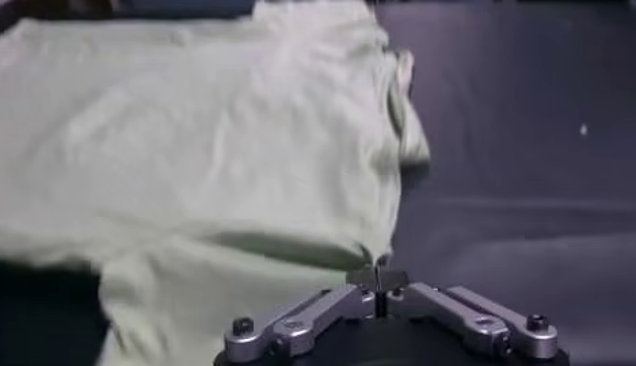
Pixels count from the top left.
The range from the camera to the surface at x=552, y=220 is 12 inches.
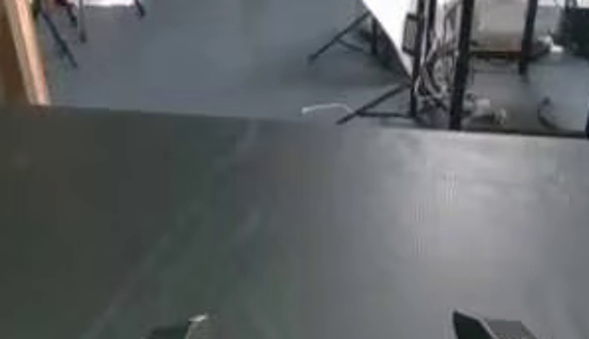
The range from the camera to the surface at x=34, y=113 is 25 inches.
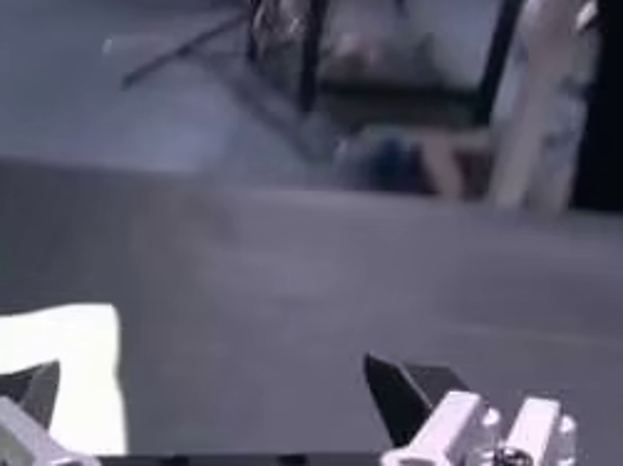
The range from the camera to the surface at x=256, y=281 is 14 inches.
